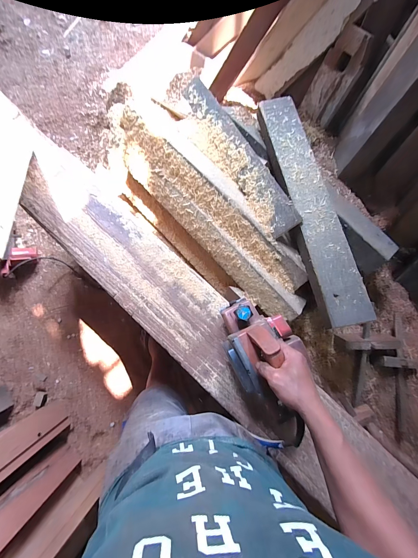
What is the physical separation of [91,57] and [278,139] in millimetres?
1477

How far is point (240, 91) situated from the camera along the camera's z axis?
3.623 ft

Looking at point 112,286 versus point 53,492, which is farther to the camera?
point 53,492

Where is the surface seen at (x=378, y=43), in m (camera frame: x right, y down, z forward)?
(0.537, -0.749, 0.833)

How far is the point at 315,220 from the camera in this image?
2.381 feet

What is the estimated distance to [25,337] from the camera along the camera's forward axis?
4.298 ft

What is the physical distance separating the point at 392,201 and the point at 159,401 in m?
1.029

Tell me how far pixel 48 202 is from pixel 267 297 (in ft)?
2.211

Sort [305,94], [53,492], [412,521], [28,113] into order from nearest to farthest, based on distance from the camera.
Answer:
[412,521] → [305,94] → [53,492] → [28,113]

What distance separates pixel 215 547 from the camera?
0.752ft

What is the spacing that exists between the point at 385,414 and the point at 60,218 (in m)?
1.141

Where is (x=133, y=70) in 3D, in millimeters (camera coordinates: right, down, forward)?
(-426, -1184, 1487)

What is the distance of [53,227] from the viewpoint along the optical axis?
72.5cm

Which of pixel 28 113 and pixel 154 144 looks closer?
pixel 154 144

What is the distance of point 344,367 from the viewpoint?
832 millimetres

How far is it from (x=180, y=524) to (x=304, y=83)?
1.257 m

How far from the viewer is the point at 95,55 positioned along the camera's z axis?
1573 mm

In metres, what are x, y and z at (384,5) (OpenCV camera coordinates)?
(0.511, -0.799, 0.765)

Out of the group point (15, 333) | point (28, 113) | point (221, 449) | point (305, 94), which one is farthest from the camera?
point (28, 113)

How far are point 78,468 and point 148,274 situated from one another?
1.133 metres

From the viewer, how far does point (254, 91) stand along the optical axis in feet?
3.583

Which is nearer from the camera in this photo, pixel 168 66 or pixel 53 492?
pixel 53 492

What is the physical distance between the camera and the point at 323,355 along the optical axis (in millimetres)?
841
